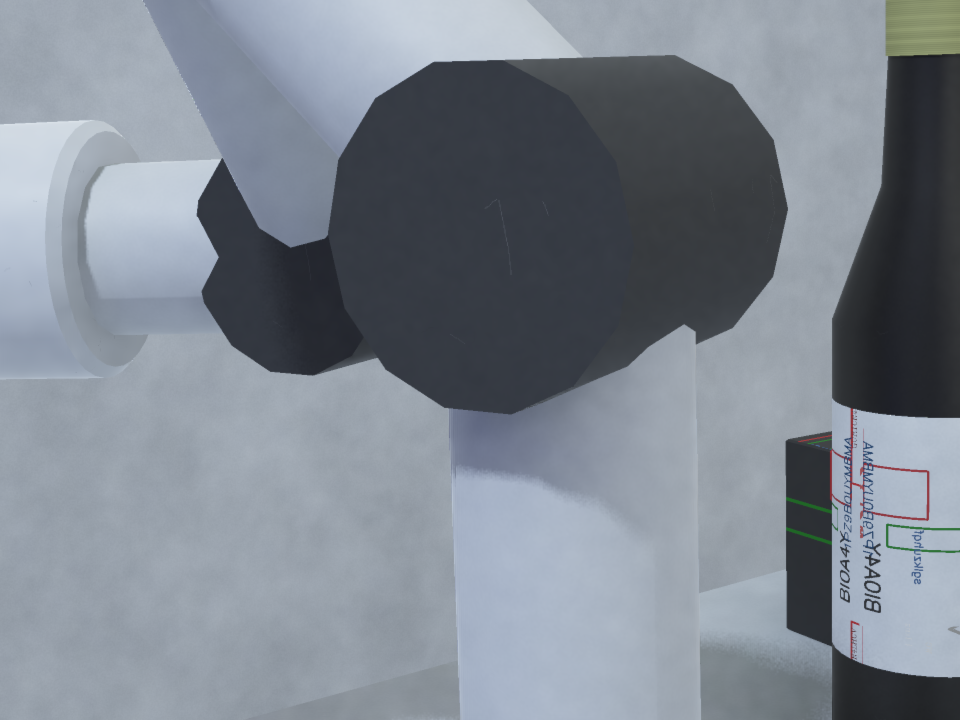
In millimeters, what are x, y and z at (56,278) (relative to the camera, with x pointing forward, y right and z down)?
(428, -107, -21)

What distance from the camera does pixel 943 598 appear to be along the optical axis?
0.477 m

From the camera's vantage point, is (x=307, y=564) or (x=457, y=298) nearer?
(x=457, y=298)

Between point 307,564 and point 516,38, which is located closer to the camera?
point 516,38

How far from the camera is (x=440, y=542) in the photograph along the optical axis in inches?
38.57

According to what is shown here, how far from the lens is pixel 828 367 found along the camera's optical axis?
45.38 inches

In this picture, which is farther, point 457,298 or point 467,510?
point 467,510

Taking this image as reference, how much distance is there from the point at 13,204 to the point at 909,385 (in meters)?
0.245

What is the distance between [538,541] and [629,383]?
0.032 metres

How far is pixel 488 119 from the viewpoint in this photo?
0.917 feet

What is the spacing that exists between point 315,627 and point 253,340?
1.749 feet

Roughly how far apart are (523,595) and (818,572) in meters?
0.345

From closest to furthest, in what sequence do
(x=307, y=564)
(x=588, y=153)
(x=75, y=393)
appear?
(x=588, y=153), (x=75, y=393), (x=307, y=564)

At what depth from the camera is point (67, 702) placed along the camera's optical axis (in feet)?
2.807

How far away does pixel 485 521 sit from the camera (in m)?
0.306

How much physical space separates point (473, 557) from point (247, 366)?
596 mm

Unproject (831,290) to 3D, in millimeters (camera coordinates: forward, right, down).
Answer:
(1146, 238, -47)

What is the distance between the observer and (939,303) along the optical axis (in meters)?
0.466

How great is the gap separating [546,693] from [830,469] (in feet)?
1.083

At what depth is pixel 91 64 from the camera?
0.824 meters

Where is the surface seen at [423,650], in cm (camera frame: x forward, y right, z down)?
(98.2, -3.3, 16.8)

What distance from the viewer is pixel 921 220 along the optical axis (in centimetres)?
47.1

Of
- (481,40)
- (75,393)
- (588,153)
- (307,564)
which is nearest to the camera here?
(588,153)
